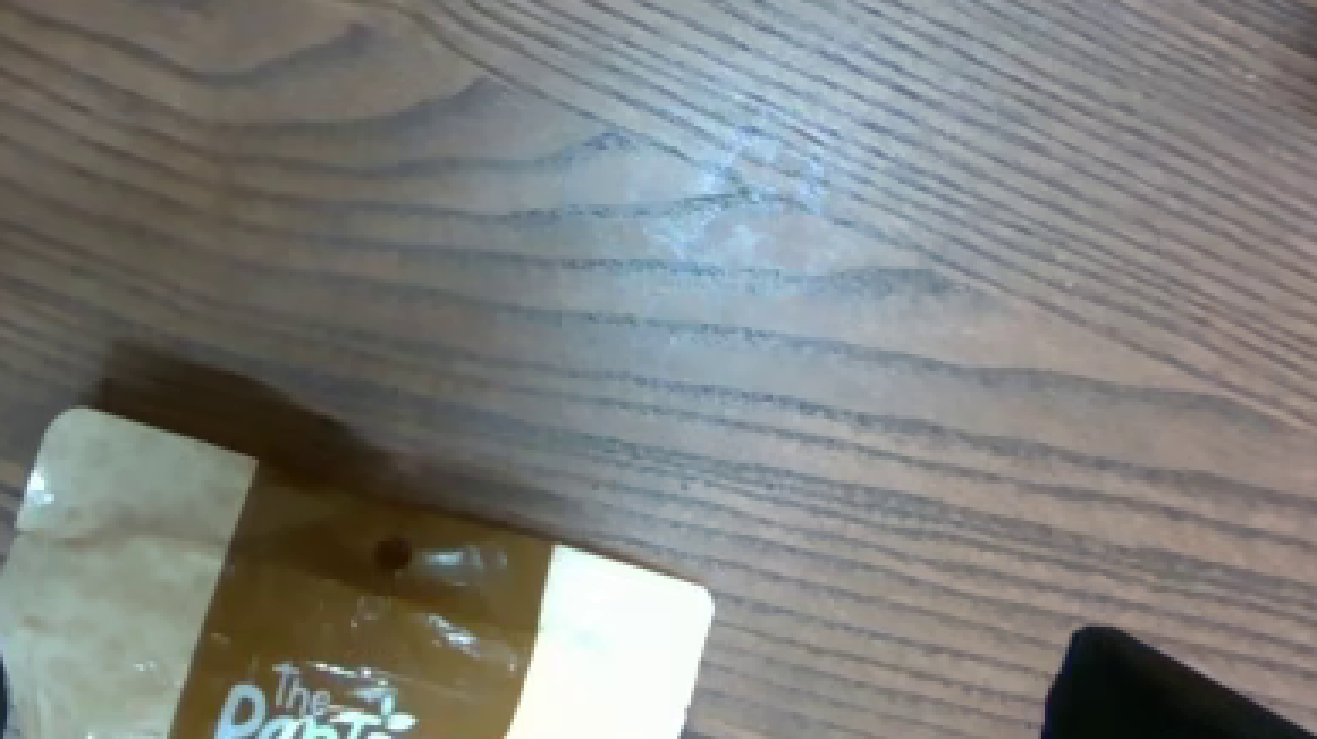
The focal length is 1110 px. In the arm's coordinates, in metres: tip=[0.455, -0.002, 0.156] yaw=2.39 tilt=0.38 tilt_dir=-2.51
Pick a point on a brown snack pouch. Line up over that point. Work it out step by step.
Brown snack pouch: at (352, 689)
Where the gripper would land: (452, 375)
Offset right in the image ~ -0.020 m
Offset up in the image ~ -0.060 m
Image right, in the arm's axes = (cos(yaw), sin(yaw)) = (cos(2.39), sin(2.39)) = (-0.731, 0.683)
Image up, in the arm's axes = (-sin(yaw), cos(yaw)) = (-0.683, -0.731)
Move = offset right * image right + offset up * image up = -0.020 * (-0.731, 0.683) + (-0.060) * (-0.683, -0.731) = (0.056, 0.030) m
New position = tip + move = (0.455, -0.002) + (0.056, 0.030) = (0.511, 0.028) m
Distance to move = sqrt(0.056**2 + 0.030**2) = 0.064 m
Lined up to begin with (within 0.02 m)? 0.064 >= 0.02, so no
